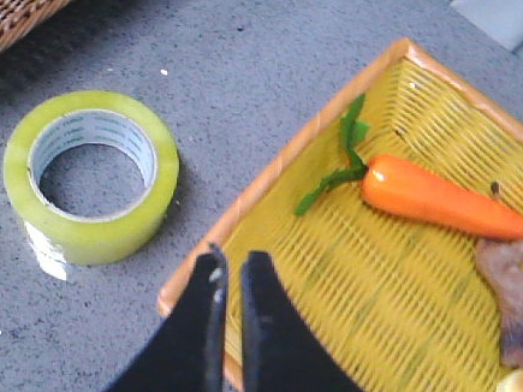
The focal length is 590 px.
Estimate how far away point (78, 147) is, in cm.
43.5
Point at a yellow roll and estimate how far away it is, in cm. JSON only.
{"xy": [90, 117], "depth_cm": 40.2}
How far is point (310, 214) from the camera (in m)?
0.434
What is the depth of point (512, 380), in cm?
39.4
